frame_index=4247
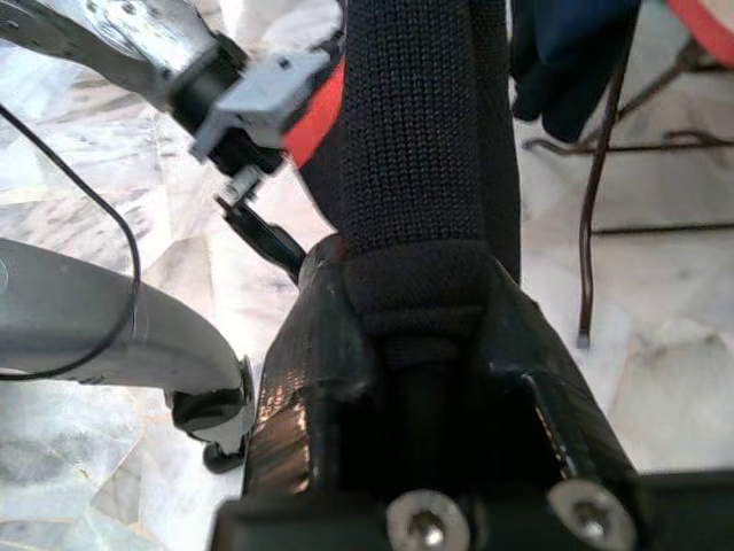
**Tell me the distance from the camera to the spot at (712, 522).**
Approx. 0.053 meters.

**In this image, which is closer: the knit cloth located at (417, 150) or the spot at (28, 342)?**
The knit cloth located at (417, 150).

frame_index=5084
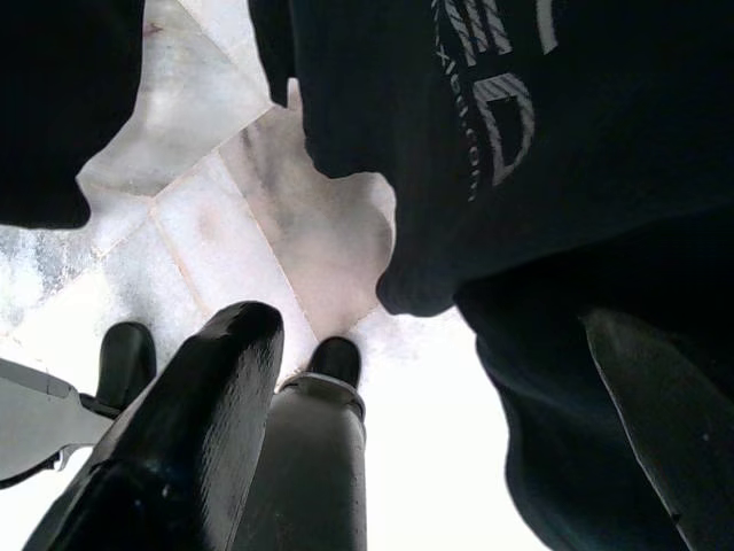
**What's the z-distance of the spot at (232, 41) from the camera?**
Approx. 0.640 meters.

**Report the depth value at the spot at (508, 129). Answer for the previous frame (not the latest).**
Approx. 0.104 meters.

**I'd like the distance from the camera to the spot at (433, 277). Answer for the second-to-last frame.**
Approx. 0.062 meters.

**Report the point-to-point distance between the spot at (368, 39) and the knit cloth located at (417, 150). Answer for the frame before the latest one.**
Approx. 0.018 meters.

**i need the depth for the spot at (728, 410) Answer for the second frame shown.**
Approx. 0.066 meters.

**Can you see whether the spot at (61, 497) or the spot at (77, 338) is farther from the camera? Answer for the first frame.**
The spot at (61, 497).

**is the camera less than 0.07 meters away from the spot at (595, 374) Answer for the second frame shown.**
No.

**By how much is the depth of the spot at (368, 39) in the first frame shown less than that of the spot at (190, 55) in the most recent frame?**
0.570 meters.

